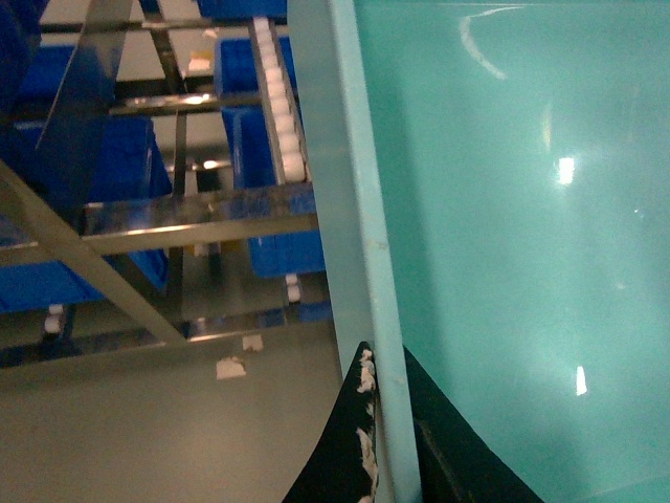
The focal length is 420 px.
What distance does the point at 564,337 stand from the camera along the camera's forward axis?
17.8 centimetres

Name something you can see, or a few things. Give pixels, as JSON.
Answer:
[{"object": "steel shelf", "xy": [156, 216]}]

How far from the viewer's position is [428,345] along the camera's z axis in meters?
0.169

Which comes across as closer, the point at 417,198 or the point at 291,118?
the point at 417,198

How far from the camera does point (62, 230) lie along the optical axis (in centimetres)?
38.3

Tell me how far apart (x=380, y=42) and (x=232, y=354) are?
87.4cm

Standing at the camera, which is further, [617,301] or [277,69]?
[277,69]

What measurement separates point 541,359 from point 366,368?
0.127 meters

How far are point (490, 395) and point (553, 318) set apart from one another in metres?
0.043

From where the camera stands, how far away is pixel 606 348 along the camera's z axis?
181 mm

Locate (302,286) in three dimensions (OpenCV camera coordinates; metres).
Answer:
(-0.074, 0.051, 0.812)

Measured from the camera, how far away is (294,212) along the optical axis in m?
0.414

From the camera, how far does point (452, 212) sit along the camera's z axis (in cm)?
17.8

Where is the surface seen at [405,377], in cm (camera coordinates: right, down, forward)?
(1.1, 2.1, 7.5)

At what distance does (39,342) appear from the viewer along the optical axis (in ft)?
2.400

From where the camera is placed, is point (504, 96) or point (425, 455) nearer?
point (425, 455)

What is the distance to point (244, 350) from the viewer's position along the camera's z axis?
960 millimetres

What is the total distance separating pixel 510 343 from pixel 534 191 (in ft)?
0.218
